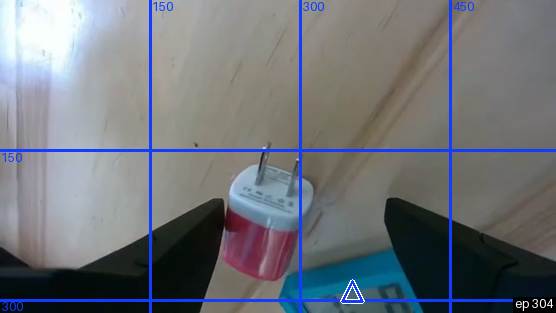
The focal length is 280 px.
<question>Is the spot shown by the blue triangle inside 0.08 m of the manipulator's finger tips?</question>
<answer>Yep</answer>
